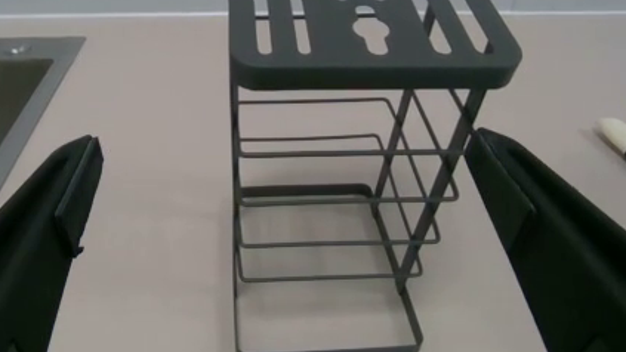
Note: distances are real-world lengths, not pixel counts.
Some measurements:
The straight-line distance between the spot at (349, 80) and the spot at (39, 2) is 24 in.
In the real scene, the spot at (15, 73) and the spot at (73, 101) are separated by 5 in, point to point.
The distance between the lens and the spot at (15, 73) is 21 in.
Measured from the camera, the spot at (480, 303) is 13 in away.
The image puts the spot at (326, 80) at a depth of 7 in.
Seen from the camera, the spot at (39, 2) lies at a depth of 24 in.
